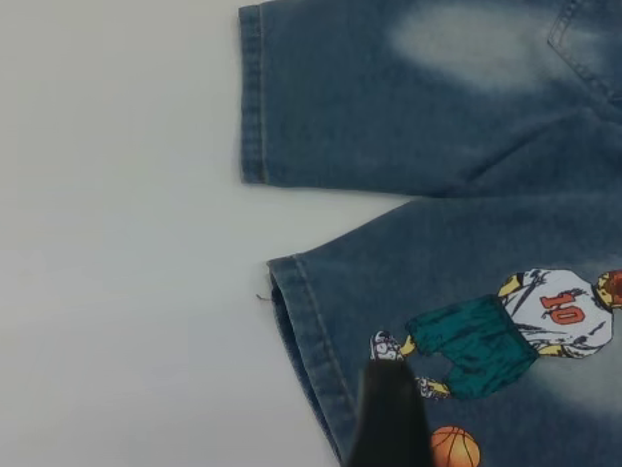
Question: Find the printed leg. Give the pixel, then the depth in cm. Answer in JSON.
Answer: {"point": [434, 387], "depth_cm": 46.1}

